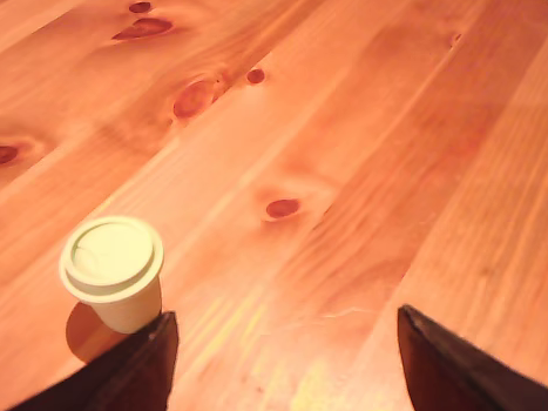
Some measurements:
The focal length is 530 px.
From the lens, point (391, 56) is about 33 centimeters away.
A string stretched from point (333, 405) to point (391, 56) would measure 22 centimeters.
Point (216, 94) sits 31 centimeters from the camera.
In camera coordinates, point (333, 405) has a depth of 20 centimeters.
The depth at point (32, 21) is 35 centimeters.
The distance separating point (31, 45) and point (298, 60) is roughly 17 centimeters.
Of point (31, 45) and point (313, 289), the lower depth value goes to point (313, 289).
